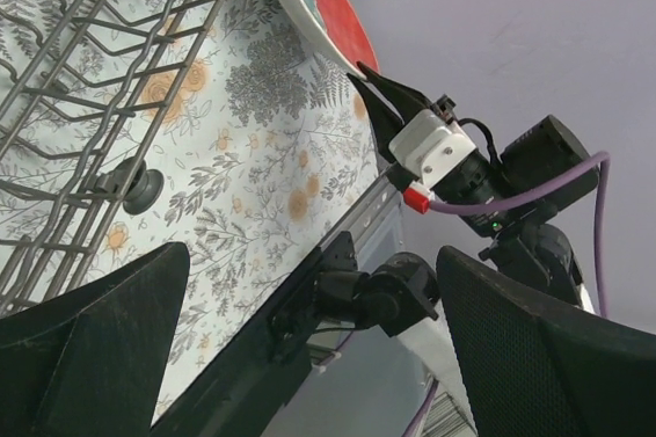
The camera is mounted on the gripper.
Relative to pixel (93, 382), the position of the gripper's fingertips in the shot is higher.
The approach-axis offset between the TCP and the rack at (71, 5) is 0.19 meters.
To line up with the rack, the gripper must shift left.
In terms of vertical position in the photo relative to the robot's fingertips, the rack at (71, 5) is further up.
